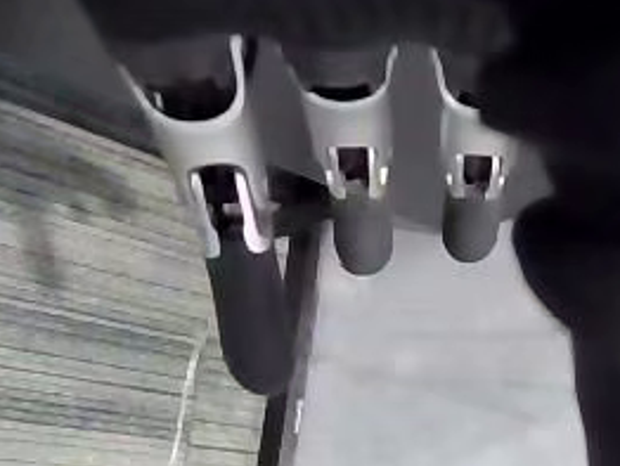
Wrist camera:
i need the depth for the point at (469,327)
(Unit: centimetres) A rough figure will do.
Depth: 50 centimetres.
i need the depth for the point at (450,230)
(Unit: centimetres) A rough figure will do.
Depth: 17 centimetres.
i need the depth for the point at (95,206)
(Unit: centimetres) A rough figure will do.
Depth: 66 centimetres.
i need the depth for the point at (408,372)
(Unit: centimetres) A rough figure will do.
Depth: 54 centimetres.
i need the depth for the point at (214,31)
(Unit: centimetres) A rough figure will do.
Depth: 9 centimetres.
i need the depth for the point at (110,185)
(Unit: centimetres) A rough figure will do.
Depth: 67 centimetres.
